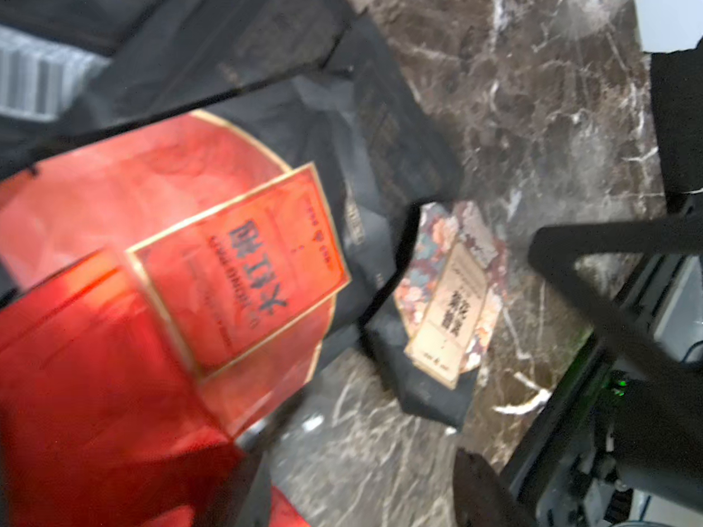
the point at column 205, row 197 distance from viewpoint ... 0.090 meters
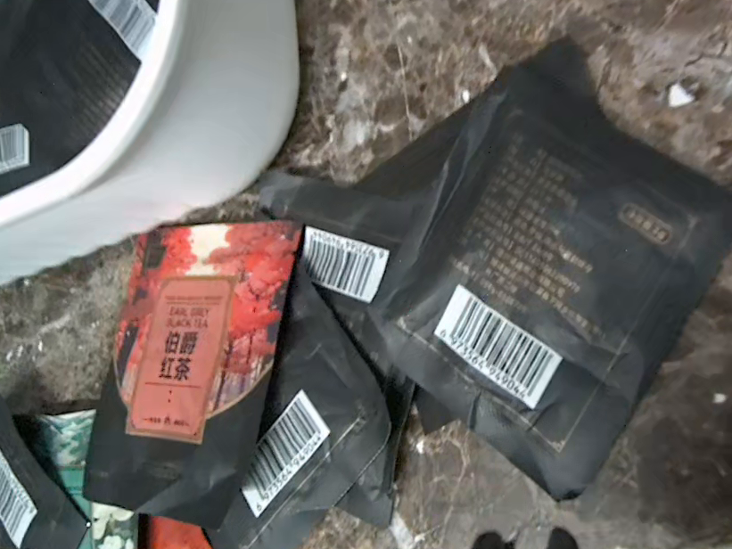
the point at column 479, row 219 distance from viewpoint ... 0.169 meters
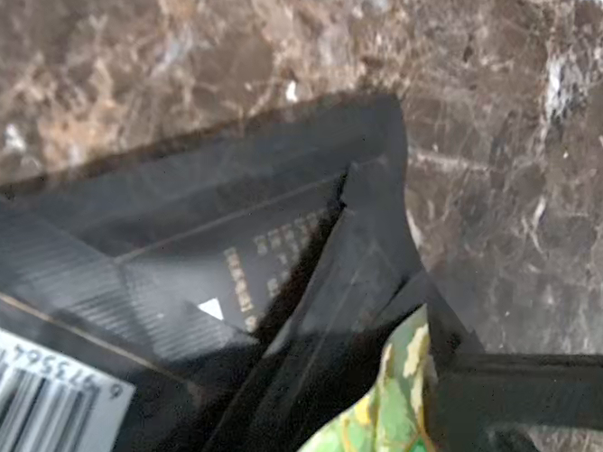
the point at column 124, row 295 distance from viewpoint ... 0.098 meters
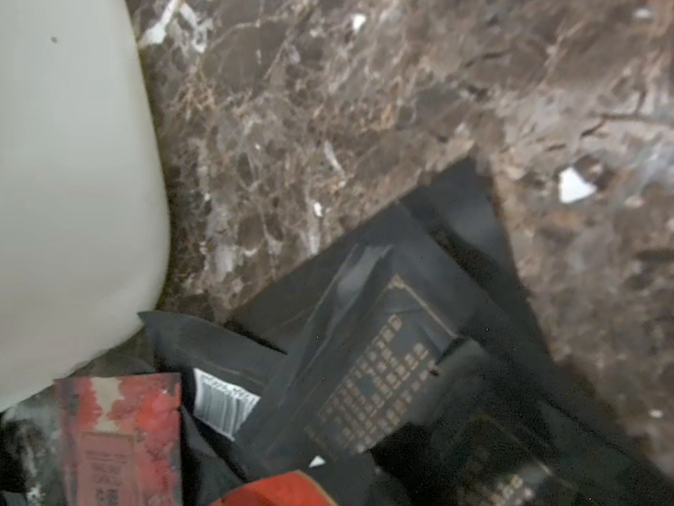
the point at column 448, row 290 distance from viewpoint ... 0.092 meters
